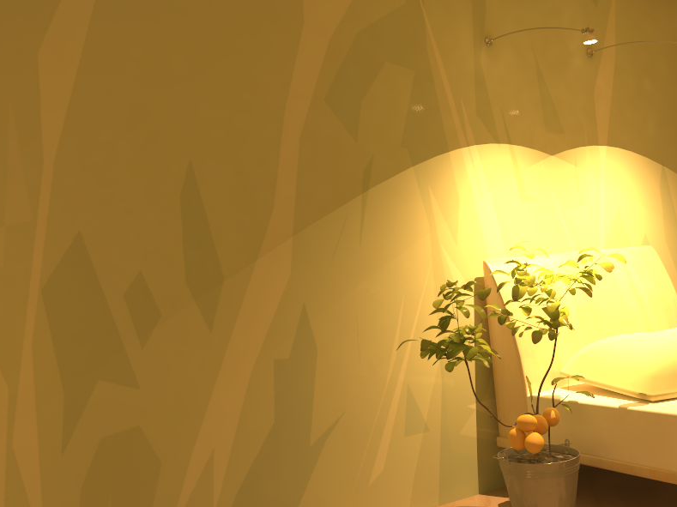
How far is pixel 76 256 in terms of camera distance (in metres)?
2.23

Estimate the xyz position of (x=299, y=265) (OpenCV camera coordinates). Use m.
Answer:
(-0.14, 0.04, 2.61)

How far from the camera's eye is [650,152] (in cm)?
364

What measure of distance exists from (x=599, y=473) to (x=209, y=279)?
1.78 metres

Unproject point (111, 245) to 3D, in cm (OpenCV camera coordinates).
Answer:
(-68, -2, 228)

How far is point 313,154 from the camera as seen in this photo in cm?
267

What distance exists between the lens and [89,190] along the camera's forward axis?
2.26 metres

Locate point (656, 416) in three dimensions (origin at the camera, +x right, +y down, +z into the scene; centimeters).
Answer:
(98, 50, 235)

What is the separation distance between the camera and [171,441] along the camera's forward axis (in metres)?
2.34

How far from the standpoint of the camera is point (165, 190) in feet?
7.80

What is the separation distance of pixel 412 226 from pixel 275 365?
0.76 m

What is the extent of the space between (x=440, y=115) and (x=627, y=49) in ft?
4.05

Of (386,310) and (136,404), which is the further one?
(386,310)

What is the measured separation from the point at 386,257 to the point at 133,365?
3.27ft

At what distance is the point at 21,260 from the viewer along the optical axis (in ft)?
7.03

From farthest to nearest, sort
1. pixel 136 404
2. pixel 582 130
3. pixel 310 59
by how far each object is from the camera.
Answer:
pixel 582 130
pixel 310 59
pixel 136 404

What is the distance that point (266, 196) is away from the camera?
2559 mm

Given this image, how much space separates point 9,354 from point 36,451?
0.28m

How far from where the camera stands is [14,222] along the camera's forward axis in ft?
7.03

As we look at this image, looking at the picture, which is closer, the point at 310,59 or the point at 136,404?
the point at 136,404

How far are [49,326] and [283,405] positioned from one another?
0.80 metres

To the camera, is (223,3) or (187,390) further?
(223,3)

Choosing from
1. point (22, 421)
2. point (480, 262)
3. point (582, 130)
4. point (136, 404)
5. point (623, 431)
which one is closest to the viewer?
point (22, 421)
